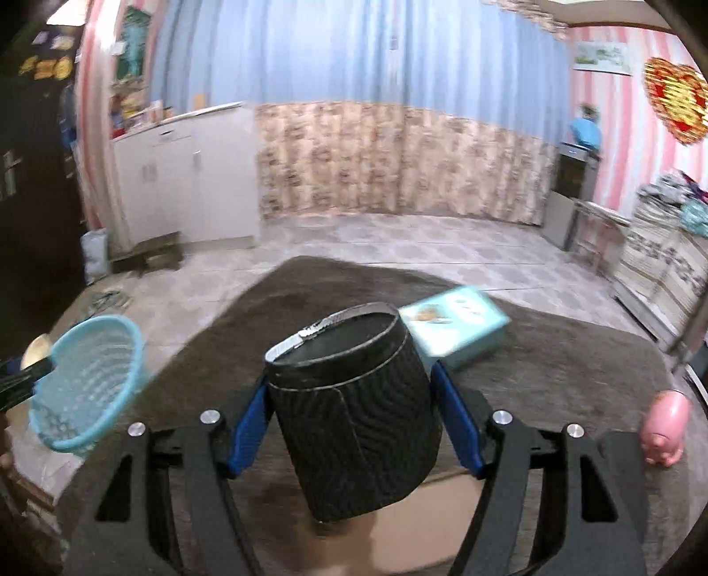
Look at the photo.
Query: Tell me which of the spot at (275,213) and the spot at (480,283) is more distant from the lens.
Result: The more distant is the spot at (275,213).
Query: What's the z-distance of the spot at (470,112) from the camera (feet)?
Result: That's 5.9 ft.
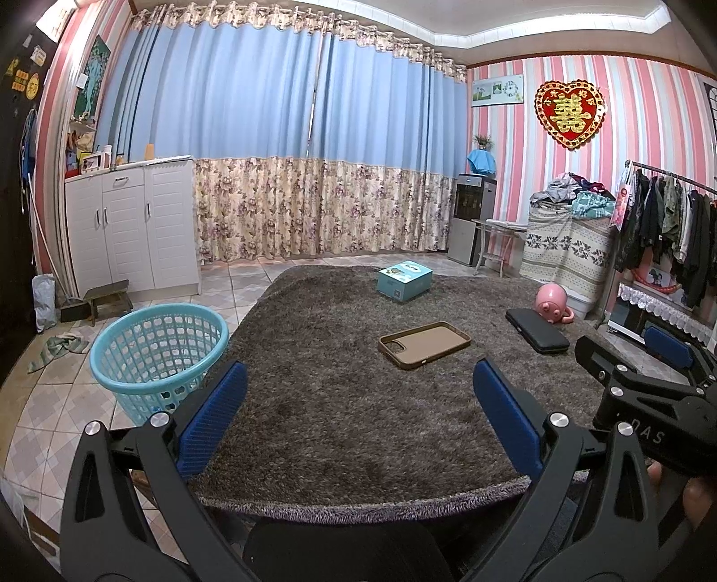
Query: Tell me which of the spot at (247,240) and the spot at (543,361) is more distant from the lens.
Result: The more distant is the spot at (247,240).
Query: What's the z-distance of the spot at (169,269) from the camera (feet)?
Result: That's 5.0 ft.
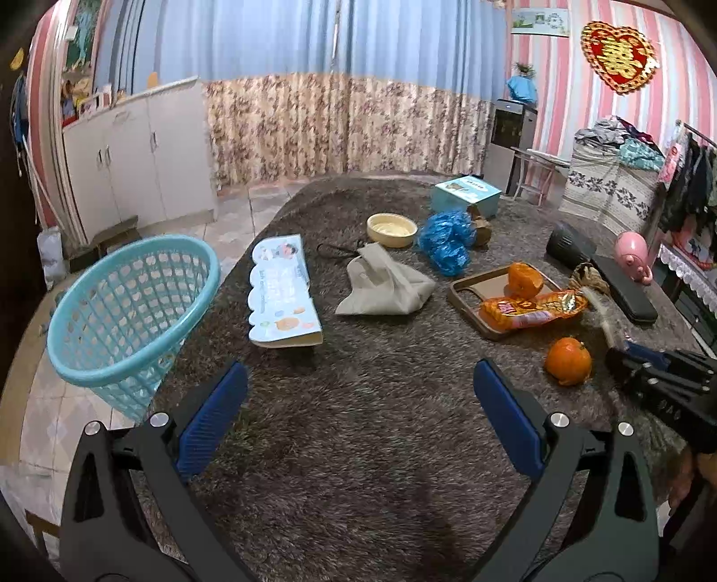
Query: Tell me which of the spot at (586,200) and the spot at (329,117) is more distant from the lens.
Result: The more distant is the spot at (329,117).
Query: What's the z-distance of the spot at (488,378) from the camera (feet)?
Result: That's 0.3 ft.
